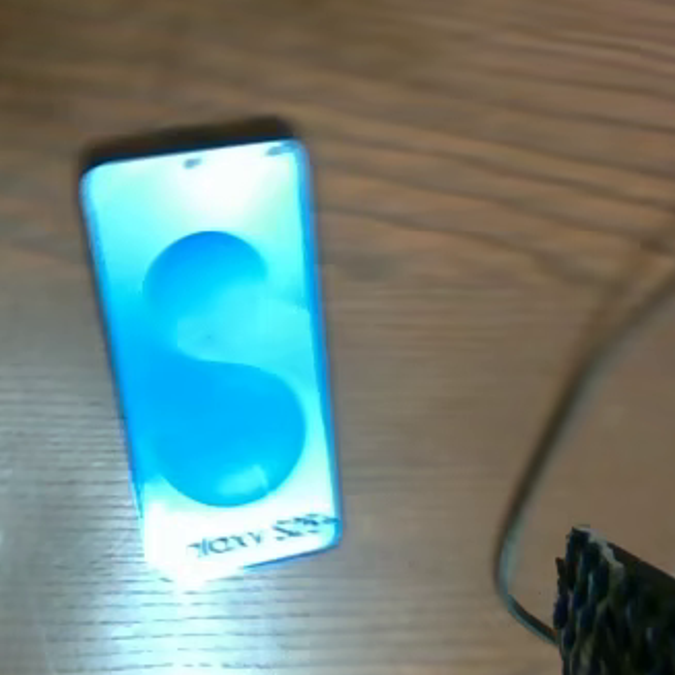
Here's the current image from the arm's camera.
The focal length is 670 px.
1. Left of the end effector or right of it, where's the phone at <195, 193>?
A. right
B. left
B
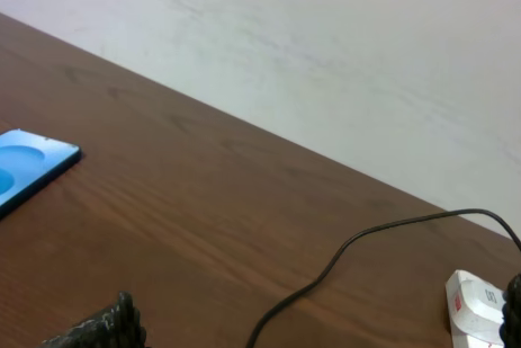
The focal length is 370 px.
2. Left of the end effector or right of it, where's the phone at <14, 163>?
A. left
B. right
A
